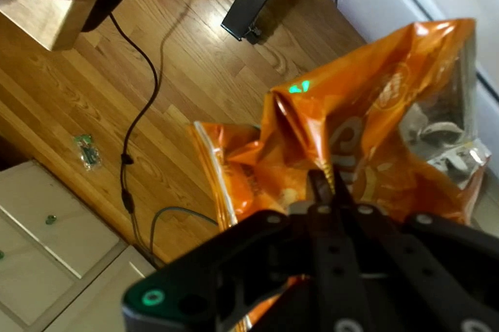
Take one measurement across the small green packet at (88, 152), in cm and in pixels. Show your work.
Real span ~ 14.0 cm
Edge pixels: (82, 134), (94, 168)
Span in the image = sqrt((94 - 82)**2 + (168 - 134)**2) = 36 px
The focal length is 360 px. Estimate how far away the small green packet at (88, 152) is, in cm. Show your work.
Distance from the camera = focal length * real span / span in the image = 360 * 14.0 / 36 = 140.0 cm
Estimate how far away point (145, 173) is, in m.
1.375
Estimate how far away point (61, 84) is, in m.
1.320
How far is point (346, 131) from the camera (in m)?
0.150
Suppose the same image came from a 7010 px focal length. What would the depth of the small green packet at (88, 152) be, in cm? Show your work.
Distance from the camera = focal length * real span / span in the image = 7010 * 14.0 / 36 = 2726.1 cm
